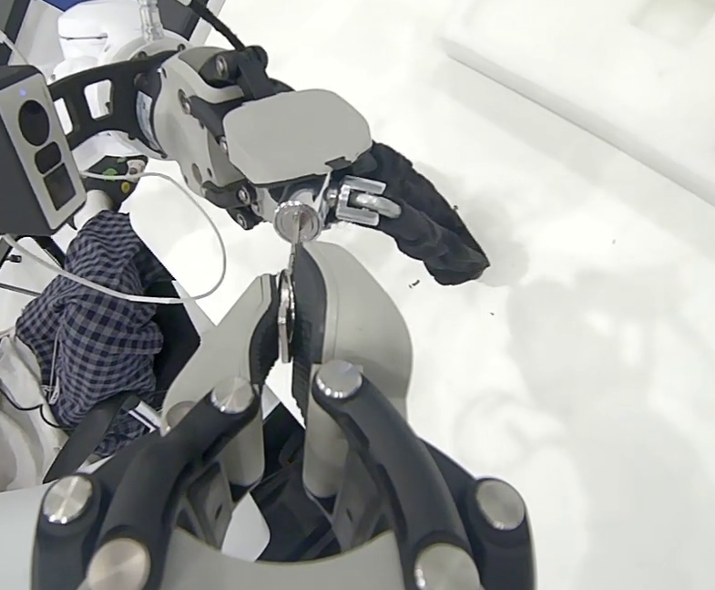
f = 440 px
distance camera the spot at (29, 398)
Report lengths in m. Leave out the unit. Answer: 0.729
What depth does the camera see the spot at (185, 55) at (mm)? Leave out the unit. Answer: 202
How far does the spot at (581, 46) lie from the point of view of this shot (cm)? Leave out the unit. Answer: 36.8
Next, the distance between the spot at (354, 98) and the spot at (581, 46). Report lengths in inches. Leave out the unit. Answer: 9.2
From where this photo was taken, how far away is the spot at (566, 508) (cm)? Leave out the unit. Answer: 39.1
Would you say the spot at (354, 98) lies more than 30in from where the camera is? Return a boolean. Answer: False
